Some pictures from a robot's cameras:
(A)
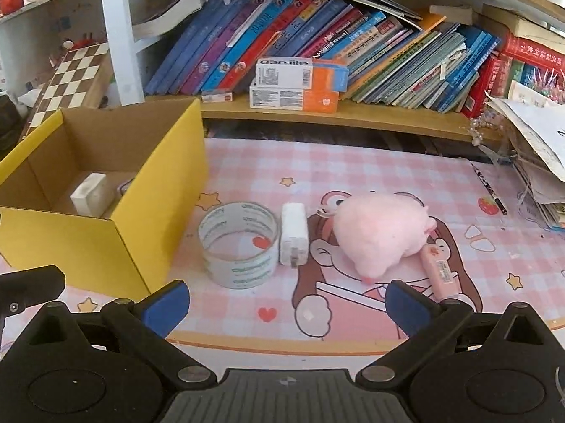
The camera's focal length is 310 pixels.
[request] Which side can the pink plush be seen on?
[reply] right
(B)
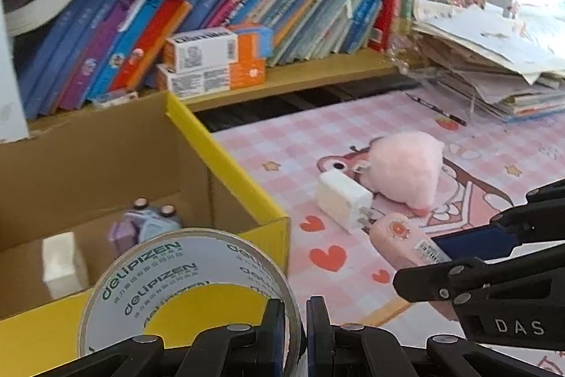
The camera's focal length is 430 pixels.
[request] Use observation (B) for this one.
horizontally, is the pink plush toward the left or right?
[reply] right
